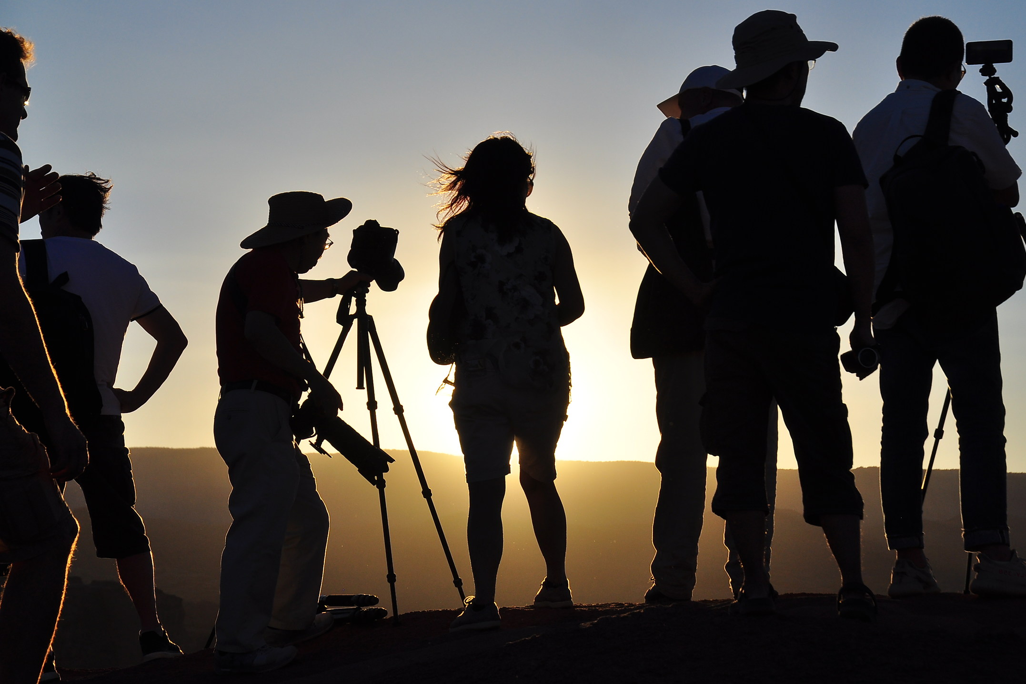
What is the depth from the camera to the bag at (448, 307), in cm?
1010.0
